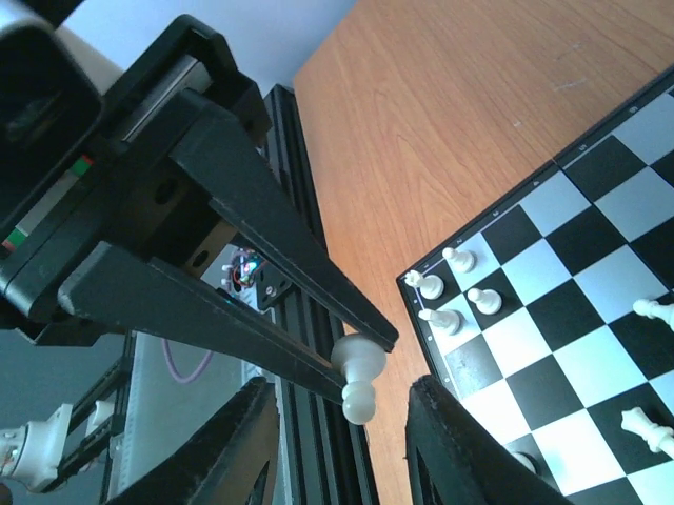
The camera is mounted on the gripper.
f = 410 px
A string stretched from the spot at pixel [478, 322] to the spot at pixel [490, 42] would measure 25.3 centimetres.
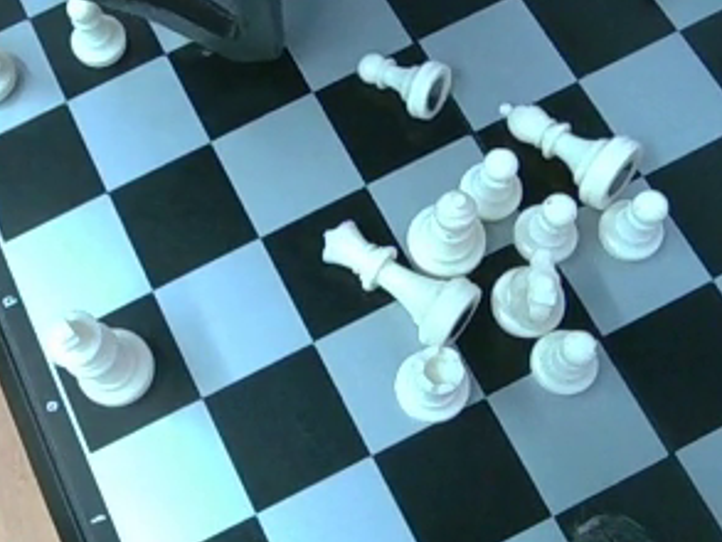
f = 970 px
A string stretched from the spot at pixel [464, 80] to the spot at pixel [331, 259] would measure 6.5 centimetres.
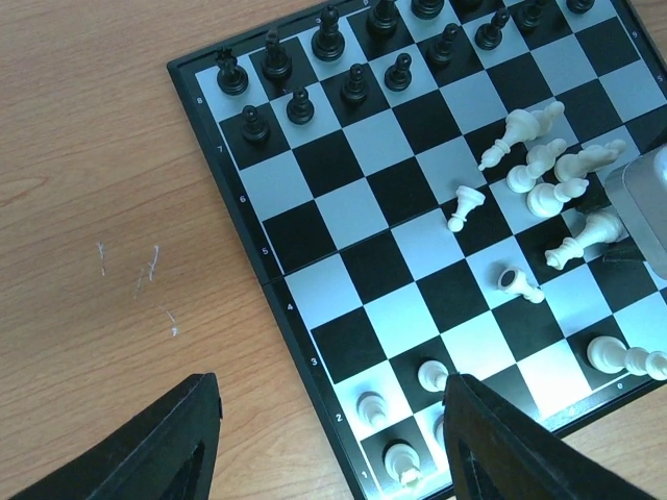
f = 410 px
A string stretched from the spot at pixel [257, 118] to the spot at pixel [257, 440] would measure 17.5 centimetres.
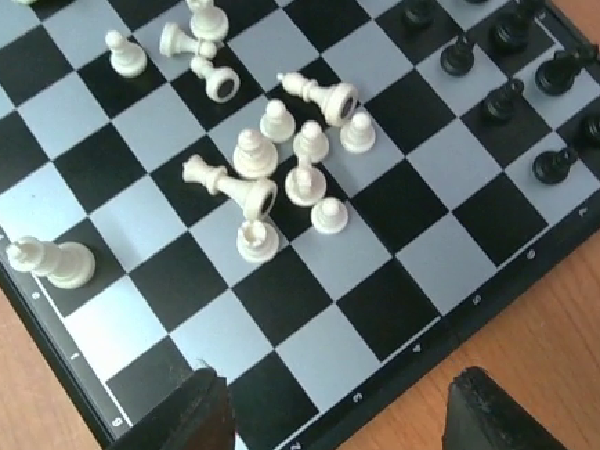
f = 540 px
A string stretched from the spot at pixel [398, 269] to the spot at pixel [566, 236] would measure 7.6 centimetres.
